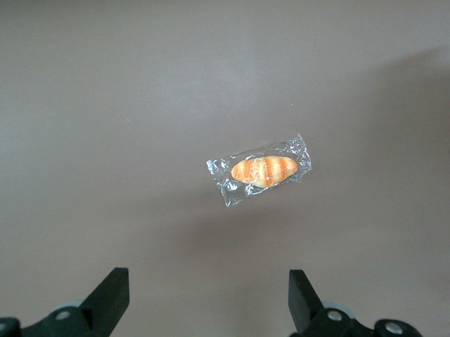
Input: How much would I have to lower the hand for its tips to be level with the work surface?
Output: 0.40 m.
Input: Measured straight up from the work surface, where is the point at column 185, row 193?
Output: 0.00 m.
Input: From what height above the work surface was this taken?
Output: 0.56 m.
